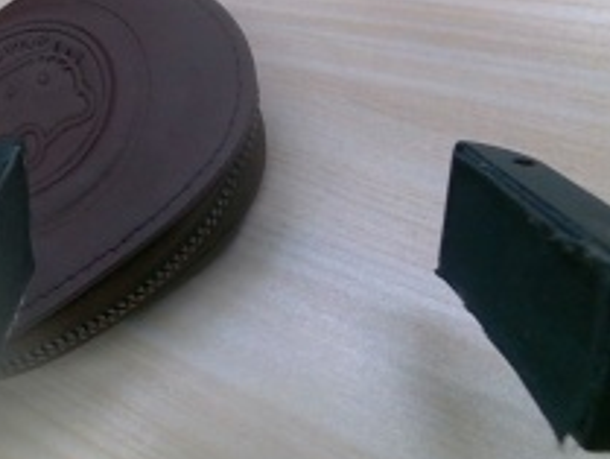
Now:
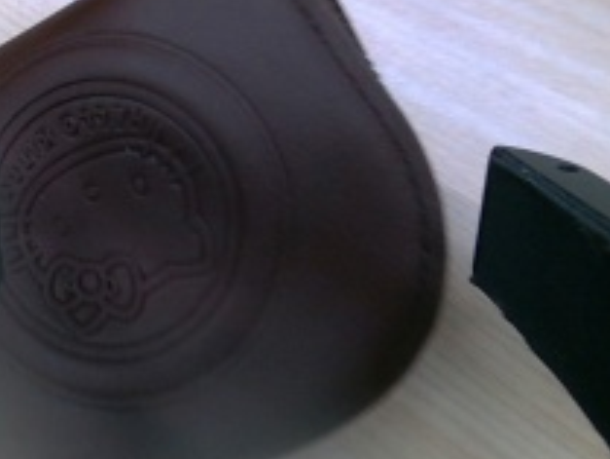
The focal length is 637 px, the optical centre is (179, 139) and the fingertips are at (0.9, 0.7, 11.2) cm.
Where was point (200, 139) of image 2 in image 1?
[83, 39]
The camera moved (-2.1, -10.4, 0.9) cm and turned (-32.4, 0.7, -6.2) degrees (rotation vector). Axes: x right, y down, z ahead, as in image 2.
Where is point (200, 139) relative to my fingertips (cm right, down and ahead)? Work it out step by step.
In image 1: (83, 39)
Lens distortion: small
Corrected for the turn = (83, 39) rotated by (32.4, -0.7, 6.2) degrees = (82, -437)
Parallax in y = -437 - 139 = -576 px
Pixels from centre = -437 - 139 = -576 px
Depth = (focal length * move down - pixels from centre * move ahead) / parallax = (637 * (-10.4) - (-576) * 0.9) / (-576) = (-6624.8 - (-518.4)) / (-576) = -6106.4 / (-576) = 10.6 cm
Right of the camera = (x - centre x) * depth / focal length = (200 - 179) * 10.6 / 637 = 0.3 cm
Down from the camera = (y - centre y) * depth / focal length = (139 - 139) * 10.6 / 637 = 0.0 cm
Offset = (right, down, depth) - fingertips = (0.3, 0.0, 10.6) - (0.9, 0.7, 11.2) = (-0.6, -0.7, -0.6) cm
Between the fingers? yes
